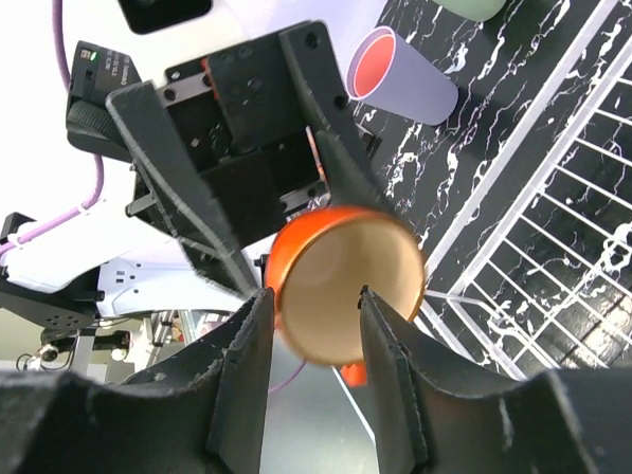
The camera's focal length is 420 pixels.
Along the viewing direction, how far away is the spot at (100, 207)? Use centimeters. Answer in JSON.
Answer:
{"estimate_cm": 36.4}
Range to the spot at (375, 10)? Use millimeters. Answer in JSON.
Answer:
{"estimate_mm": 726}
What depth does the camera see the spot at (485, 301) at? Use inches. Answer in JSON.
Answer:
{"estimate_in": 17.3}
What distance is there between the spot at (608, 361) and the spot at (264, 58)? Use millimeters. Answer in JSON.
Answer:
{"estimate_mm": 355}
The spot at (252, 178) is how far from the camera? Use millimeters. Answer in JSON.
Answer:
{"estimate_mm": 225}
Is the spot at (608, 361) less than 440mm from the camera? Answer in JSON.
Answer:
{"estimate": true}
